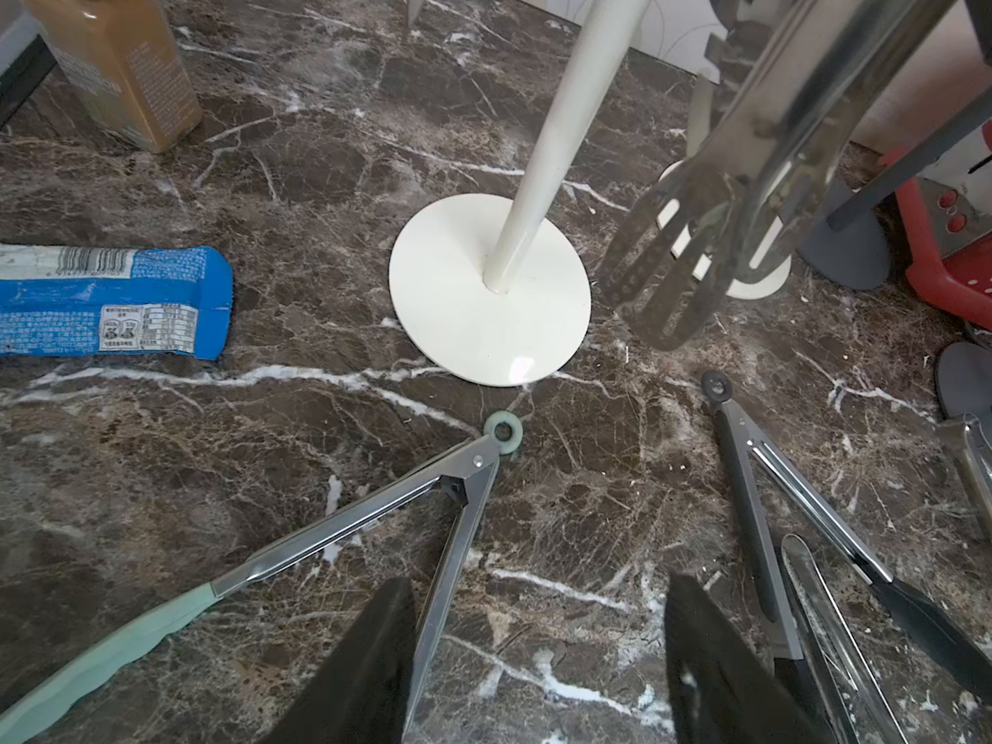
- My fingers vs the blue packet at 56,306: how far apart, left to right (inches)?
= 9.2 left
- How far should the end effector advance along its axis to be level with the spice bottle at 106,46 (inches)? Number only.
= 7.9
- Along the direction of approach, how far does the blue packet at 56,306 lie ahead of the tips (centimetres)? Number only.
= 14.6
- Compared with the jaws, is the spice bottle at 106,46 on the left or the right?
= left
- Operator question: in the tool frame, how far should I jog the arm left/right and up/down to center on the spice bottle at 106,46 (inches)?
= 8.3 left, 4.1 up
